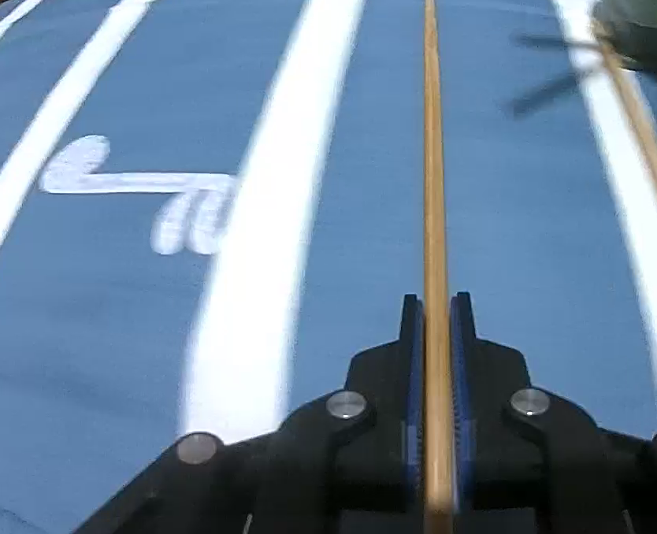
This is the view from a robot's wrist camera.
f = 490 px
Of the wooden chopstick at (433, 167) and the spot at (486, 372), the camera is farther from the wooden chopstick at (433, 167).
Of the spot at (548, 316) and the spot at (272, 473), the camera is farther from the spot at (548, 316).
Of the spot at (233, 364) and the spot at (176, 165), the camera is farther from the spot at (176, 165).
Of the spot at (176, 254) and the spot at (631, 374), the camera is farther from the spot at (176, 254).
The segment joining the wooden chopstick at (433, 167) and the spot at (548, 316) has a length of 6 cm.
